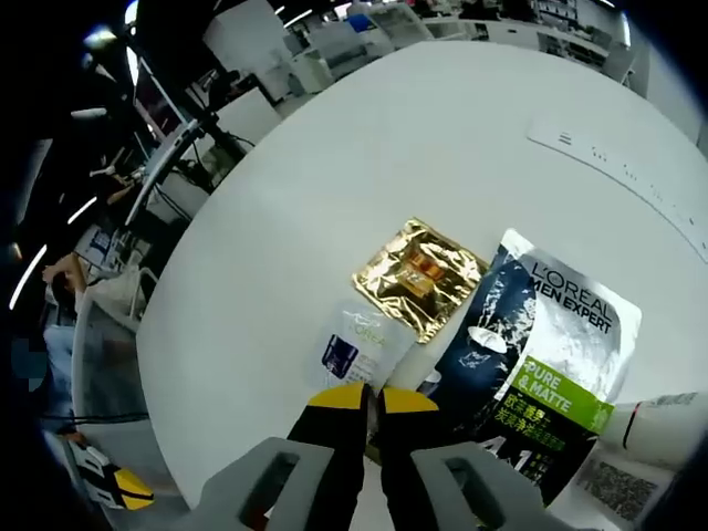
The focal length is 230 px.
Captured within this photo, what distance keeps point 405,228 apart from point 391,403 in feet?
0.381

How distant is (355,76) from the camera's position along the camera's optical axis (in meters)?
0.393

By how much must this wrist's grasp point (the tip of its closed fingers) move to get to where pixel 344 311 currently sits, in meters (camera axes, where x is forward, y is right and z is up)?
(0.025, -0.027, 0.033)

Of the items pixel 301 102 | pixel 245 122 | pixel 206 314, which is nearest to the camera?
pixel 206 314

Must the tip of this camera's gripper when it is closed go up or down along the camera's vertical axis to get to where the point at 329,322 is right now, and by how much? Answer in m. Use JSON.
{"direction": "up", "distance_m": 0.025}

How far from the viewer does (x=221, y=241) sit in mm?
253

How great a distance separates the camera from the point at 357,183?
20.3 cm

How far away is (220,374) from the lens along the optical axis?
16.7cm

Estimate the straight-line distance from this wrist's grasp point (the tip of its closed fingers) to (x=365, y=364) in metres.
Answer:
0.014

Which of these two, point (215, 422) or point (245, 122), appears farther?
point (245, 122)

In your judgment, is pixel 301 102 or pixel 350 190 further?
pixel 301 102

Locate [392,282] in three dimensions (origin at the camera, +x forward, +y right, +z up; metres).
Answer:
(0.149, 0.015, -0.004)

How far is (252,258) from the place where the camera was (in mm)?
212

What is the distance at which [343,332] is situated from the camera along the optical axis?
14.6 cm

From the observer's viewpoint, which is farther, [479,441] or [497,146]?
[497,146]

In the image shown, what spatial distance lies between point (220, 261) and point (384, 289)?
0.671ft

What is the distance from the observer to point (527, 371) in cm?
9.1

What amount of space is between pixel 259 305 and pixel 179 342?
153mm

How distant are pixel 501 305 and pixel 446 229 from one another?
0.214 ft

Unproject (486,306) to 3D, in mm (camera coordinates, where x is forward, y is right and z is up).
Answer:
(116, 64, -16)

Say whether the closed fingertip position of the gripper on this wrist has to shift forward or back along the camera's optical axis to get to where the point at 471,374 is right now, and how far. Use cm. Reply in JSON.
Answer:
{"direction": "back", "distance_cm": 2.3}

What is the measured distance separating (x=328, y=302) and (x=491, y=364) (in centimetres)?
11.1

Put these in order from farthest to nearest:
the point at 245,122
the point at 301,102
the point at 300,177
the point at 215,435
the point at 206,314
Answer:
the point at 301,102
the point at 245,122
the point at 300,177
the point at 206,314
the point at 215,435

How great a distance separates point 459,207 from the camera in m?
0.156

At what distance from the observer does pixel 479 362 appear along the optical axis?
10.6 cm

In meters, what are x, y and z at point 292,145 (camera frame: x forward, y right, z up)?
(0.298, -0.115, 0.198)

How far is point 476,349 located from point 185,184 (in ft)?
5.648
